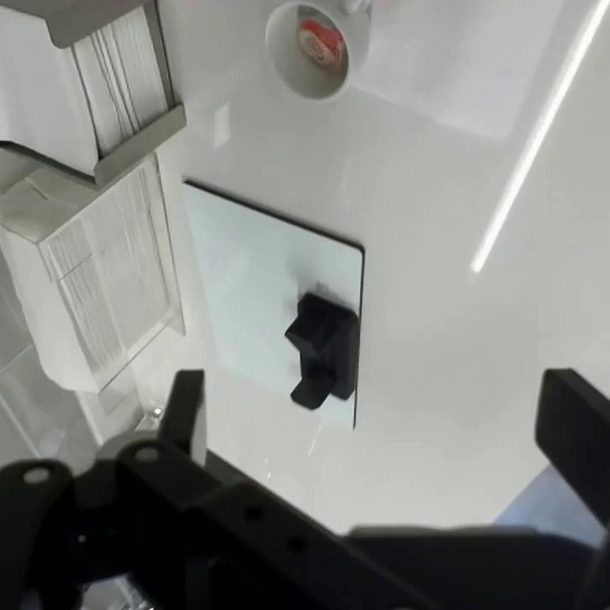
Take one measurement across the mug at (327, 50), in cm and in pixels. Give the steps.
Physical size ≈ 6.1 cm
Opposite edges: (266, 50), (368, 50)
Size in pixels = 368 - 266 = 102 px
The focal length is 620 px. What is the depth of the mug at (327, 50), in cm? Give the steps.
Distance from the camera = focal length × physical size / size in pixels = 620 × 6.1 / 102 = 37.1 cm
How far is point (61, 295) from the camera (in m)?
0.607
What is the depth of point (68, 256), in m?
0.591
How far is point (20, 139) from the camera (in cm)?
53.0
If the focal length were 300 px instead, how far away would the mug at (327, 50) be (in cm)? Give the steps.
Distance from the camera = focal length × physical size / size in pixels = 300 × 6.1 / 102 = 17.9 cm
